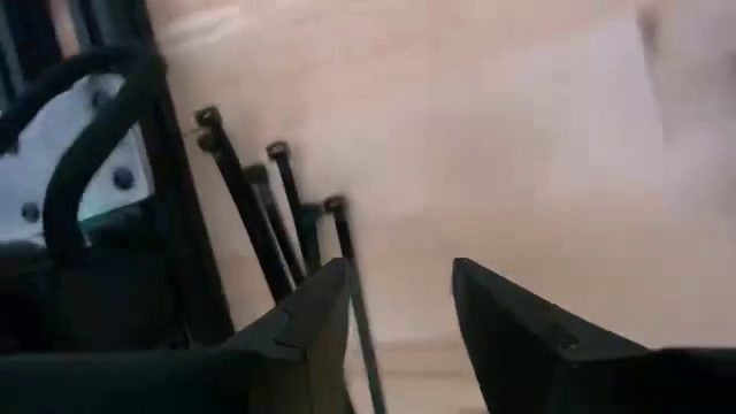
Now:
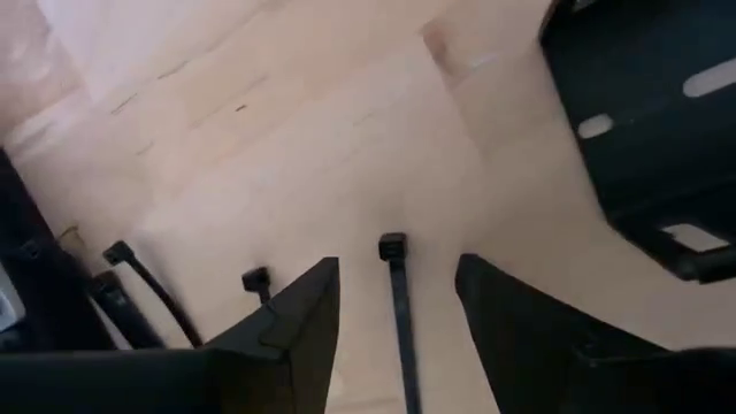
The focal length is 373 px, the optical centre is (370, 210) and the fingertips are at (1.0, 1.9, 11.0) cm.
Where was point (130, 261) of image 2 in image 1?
[281, 165]
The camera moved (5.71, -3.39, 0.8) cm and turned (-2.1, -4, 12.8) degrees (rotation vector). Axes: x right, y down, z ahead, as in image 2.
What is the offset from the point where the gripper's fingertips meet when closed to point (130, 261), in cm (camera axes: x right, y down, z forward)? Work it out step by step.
Match in image 1: (281, 165)
Lens distortion: small
With the camera's turn undone = (281, 165) rotated by (2.1, 4, -12.8) degrees = (298, 170)
Disparity in x = 298 - 130 = 168 px
Pixels from centre = 298 - 370 = -72 px
Depth = (focal length × move right - pixels from centre × move ahead) / disparity = (373 × 5.71 - (-72) × 0.8) / 168 = (2129.83 - (-57.6)) / 168 = 2187.43 / 168 = 13.0 cm
Right of the camera = (x - centre x) × depth / focal length = (130 - 370) × 13.0 / 373 = -8.4 cm
Down from the camera = (y - centre y) × depth / focal length = (261 - 210) × 13.0 / 373 = 1.8 cm
From the fingertips = (right, down, depth) - fingertips = (-8.4, 1.8, 13.0) - (1.0, 1.9, 11.0) = (-9.4, -0.1, 2.0) cm
Would closing now pinch that exact spot? no
